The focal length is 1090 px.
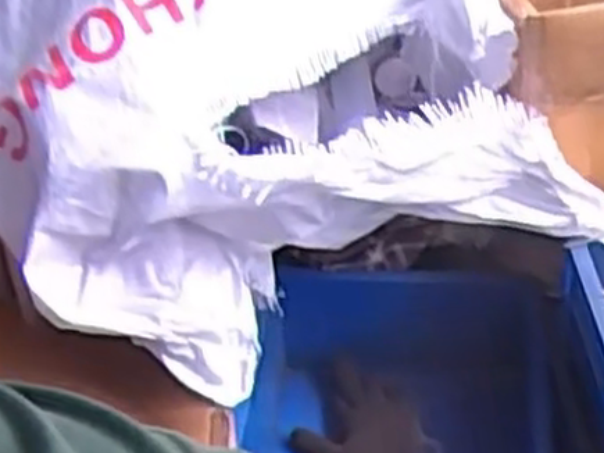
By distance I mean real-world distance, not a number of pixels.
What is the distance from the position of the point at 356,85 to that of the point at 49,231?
35.9 centimetres

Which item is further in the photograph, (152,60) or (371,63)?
(371,63)

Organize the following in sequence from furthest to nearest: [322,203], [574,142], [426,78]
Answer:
[426,78] > [574,142] > [322,203]

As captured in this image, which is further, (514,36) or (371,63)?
(371,63)

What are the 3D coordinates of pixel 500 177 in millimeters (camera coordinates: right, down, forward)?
(170, -42, 923)

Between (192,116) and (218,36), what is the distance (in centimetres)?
8.5

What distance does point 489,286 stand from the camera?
1166 millimetres

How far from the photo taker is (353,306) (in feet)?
3.962

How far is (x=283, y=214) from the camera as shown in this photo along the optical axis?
924 mm

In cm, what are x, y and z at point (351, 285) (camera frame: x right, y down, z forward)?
(5.4, 6.4, 118.3)

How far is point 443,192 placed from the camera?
900 mm

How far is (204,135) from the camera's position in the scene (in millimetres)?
902

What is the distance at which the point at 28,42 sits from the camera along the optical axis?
106.7 centimetres

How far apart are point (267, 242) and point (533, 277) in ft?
1.079

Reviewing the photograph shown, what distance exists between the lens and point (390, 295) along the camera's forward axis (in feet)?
3.904

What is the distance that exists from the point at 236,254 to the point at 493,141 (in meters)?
0.257

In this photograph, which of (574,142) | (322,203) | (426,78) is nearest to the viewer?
(322,203)

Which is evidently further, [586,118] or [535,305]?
[535,305]

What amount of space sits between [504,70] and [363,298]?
0.352 metres

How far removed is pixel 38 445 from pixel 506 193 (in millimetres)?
753

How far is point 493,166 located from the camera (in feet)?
2.974

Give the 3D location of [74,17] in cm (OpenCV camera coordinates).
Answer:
(-20.1, -18.7, 100.2)

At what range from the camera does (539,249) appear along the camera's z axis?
1114 mm
